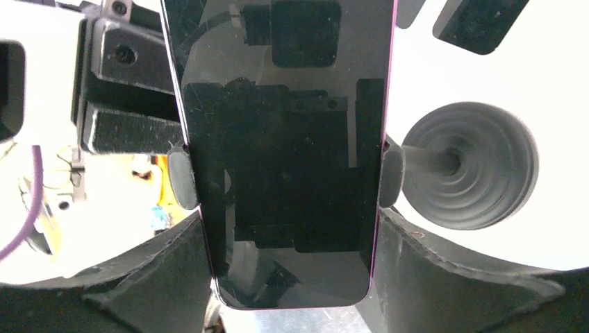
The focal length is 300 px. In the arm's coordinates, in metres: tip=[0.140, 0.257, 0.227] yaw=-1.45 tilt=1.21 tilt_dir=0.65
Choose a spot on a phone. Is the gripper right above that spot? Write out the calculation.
Phone: pixel (278, 62)
Where the gripper would land: (292, 204)
Gap right in the picture: about 0.037 m (measured in the arm's xy plane; from this camera angle, the point appears left of the landing spot)
Gap up in the picture: about 0.053 m
Picture right, in the arm's axes = (cos(yaw), sin(yaw)) = (cos(-1.45), sin(-1.45)) = (0.121, -0.993)
Picture up, in the arm's axes = (-sin(yaw), cos(yaw)) = (0.993, 0.121)
Move = gap right * picture right + gap up * picture up = 0.037 * (0.121, -0.993) + 0.053 * (0.993, 0.121) = (0.057, -0.030) m
New position = tip + move = (0.140, 0.257) + (0.057, -0.030) = (0.197, 0.227) m
Length of the move = sqrt(0.057^2 + (-0.030)^2) = 0.064 m
Lined up (within 0.02 m)? 0.064 >= 0.02, so no
